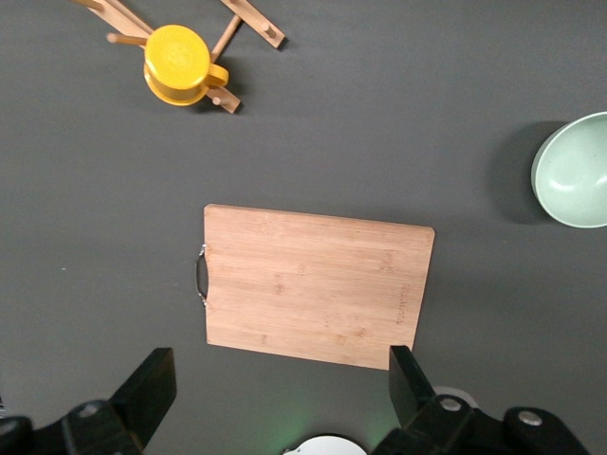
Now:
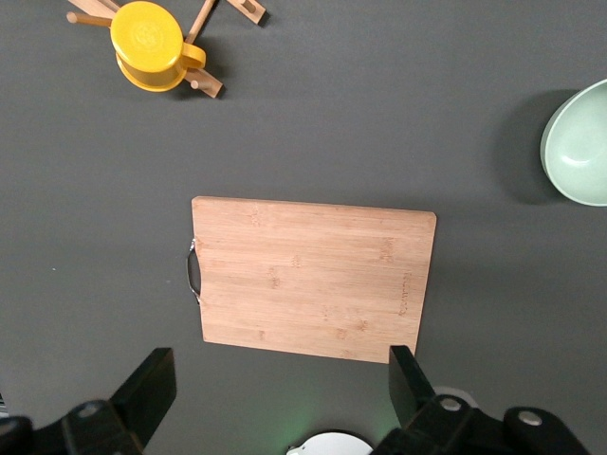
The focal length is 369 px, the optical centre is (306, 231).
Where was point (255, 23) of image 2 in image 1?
[274, 47]
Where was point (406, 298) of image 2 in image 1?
[403, 307]
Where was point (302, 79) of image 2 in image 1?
[315, 99]
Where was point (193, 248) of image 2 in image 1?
[202, 253]
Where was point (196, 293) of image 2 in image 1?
[203, 296]
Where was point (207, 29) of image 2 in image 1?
[228, 50]
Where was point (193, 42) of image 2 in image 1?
[215, 61]
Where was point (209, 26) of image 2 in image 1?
[230, 47]
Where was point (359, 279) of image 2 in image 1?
[360, 288]
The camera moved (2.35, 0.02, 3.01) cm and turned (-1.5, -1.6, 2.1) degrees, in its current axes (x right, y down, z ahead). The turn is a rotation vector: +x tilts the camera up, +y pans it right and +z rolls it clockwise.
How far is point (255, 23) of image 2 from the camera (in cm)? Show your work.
Match in image 1: (274, 47)
Lens distortion: small
With the camera's turn undone = (274, 47) rotated by (1.5, 1.6, -2.1) degrees = (277, 36)
Disparity in x = 277 - 255 = 22 px
Pixels from centre = 277 - 306 = -29 px
Depth = (focal length × move right - pixels from centre × move ahead) / disparity = (369 × 2.35 - (-29) × 3.01) / 22 = (867.15 - (-87.29)) / 22 = 954.44 / 22 = 43.4 cm
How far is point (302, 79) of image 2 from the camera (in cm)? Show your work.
Match in image 1: (315, 99)
Lens distortion: small
With the camera's turn undone = (315, 99) rotated by (1.5, 1.6, -2.1) degrees = (320, 87)
Disparity in x = 320 - 302 = 18 px
Pixels from centre = 320 - 306 = 14 px
Depth = (focal length × move right - pixels from centre × move ahead) / disparity = (369 × 2.35 - 14 × 3.01) / 18 = (867.15 - 42.14) / 18 = 825.01 / 18 = 45.8 cm
